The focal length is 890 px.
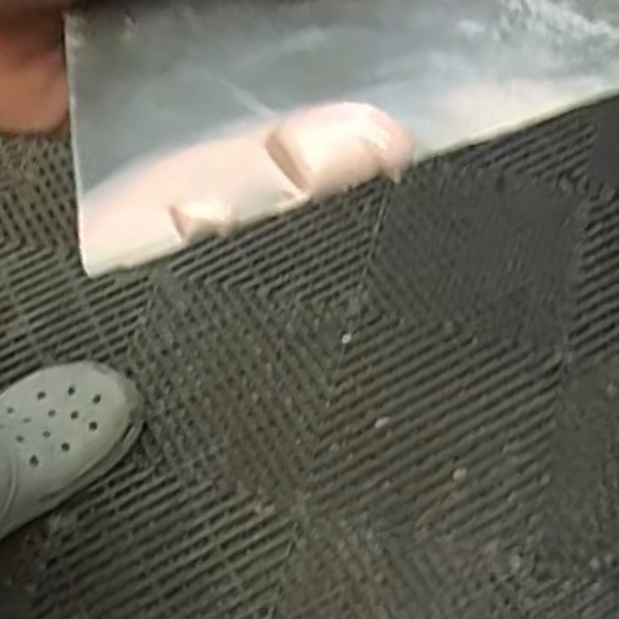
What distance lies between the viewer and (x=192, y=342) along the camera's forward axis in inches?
33.86

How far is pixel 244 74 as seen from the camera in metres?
0.205

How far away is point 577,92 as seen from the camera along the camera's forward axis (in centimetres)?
19.2

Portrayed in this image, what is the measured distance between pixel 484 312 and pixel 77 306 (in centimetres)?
40.7

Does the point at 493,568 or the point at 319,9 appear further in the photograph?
the point at 493,568

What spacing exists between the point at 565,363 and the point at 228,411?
1.051ft

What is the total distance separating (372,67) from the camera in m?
0.201

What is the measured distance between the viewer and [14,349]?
34.04 inches

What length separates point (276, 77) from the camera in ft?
0.667

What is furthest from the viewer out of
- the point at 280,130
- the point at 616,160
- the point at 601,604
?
the point at 616,160

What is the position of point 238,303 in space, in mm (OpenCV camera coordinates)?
(-71, -5, 885)

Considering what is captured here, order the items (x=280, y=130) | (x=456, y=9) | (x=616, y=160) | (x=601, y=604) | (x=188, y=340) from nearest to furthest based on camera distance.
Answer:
(x=280, y=130) < (x=456, y=9) < (x=601, y=604) < (x=188, y=340) < (x=616, y=160)

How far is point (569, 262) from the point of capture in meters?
0.903

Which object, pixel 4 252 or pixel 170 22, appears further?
pixel 4 252

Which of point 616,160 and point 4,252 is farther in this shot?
point 616,160

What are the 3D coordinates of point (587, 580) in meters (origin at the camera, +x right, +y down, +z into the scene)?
(0.229, 0.224, 0.727)

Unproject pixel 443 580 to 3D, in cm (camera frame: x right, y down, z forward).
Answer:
(11.1, 22.7, 73.3)

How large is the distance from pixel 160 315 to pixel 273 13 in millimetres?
677

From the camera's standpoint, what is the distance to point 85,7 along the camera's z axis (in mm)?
221

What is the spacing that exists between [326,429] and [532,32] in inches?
24.74

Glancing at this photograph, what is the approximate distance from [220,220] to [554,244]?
77.9cm

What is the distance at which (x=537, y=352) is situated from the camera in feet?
2.775

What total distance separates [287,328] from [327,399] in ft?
0.289
